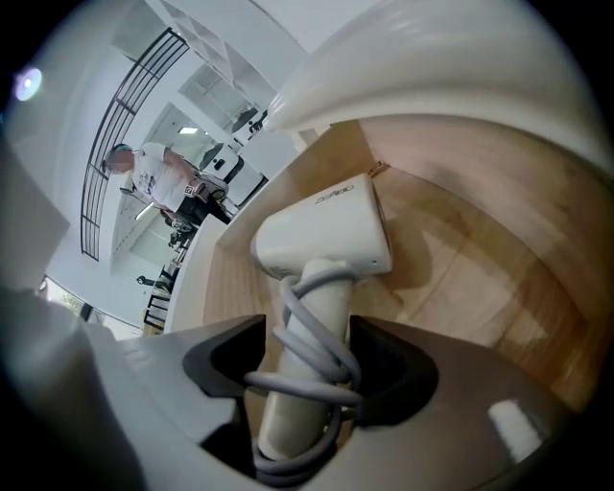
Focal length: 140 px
**Question:** Need depth of the surface at x=334, y=153 from the camera. I need it in cm.
**Answer:** The distance from the camera to the surface at x=334, y=153 is 15.5cm.

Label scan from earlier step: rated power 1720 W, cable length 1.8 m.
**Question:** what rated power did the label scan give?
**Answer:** The label scan gave a rated power of 1720 W.

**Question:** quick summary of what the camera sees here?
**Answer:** A white hair dryer sits between the dark gripper jaws, over a wooden drawer or box. Behind it is a bright white room, with a person in a white top standing off to the left.

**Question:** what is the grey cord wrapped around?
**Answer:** the hair dryer's handle

**Question:** how far away is the hair dryer at x=326, y=236 from the camera in this shot
I need it in cm.
**Answer:** From where the picture was taken, the hair dryer at x=326, y=236 is about 8.9cm away.

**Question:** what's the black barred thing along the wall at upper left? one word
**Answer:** Railing

